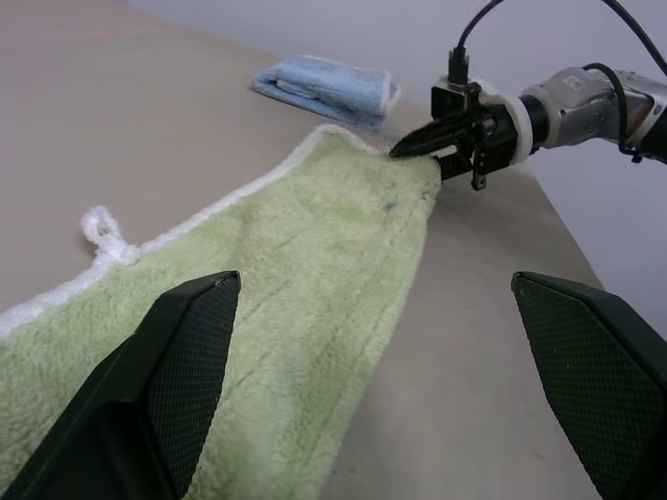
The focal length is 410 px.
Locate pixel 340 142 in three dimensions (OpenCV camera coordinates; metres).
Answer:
(0.007, -0.099, 0.365)

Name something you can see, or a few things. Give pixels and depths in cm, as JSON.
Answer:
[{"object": "cloth", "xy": [313, 281], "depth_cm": 20.4}]

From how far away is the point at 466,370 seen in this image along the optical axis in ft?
0.620

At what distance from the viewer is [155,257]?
0.184m

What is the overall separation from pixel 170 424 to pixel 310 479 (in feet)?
0.262

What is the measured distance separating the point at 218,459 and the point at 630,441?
0.106m

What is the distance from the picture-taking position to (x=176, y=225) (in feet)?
0.682

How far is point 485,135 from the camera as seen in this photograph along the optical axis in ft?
1.047

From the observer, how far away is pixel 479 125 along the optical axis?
32.0 cm

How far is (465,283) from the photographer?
0.810 feet

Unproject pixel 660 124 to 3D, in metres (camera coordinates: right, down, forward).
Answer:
(0.252, -0.100, 0.310)

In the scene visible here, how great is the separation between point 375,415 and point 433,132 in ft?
0.818

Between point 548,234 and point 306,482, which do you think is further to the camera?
point 548,234

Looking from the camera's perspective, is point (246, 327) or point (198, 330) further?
point (246, 327)

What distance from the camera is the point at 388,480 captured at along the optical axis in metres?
0.136

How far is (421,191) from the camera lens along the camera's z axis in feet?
1.033

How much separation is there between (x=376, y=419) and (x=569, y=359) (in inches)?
3.59

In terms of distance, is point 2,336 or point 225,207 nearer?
point 2,336
